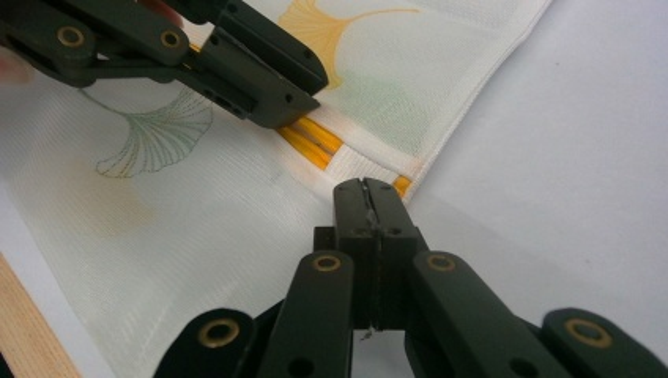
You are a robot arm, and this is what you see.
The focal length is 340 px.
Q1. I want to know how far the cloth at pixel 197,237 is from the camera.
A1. 11.6 centimeters

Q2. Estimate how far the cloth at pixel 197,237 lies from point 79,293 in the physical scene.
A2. 4.8 centimeters

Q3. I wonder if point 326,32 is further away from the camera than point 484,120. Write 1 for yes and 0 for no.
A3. 1

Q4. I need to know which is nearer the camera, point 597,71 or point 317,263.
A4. Point 317,263

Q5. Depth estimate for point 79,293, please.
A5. 12.0 centimeters

